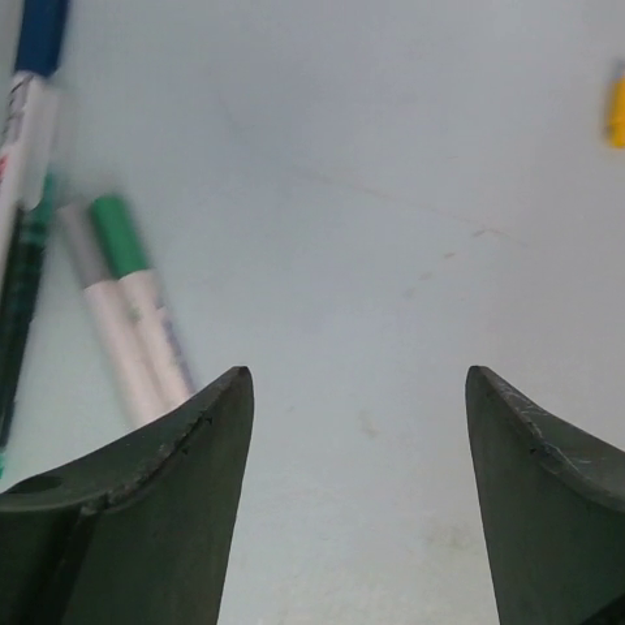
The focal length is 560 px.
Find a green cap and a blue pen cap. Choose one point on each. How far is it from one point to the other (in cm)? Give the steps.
Green cap: at (113, 224), depth ≈ 20.7 cm
Blue pen cap: at (44, 51), depth ≈ 20.4 cm
Offset in the image plane ≈ 6.8 cm
Depth offset = 20.7 - 20.4 = 0.3 cm
Straight-line distance = √(offset in the image plane² + depth offset²) = √(6.8² + 0.3²) = 6.8 cm
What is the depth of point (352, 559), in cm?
24.2
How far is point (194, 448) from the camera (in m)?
0.093
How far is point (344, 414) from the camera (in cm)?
24.3
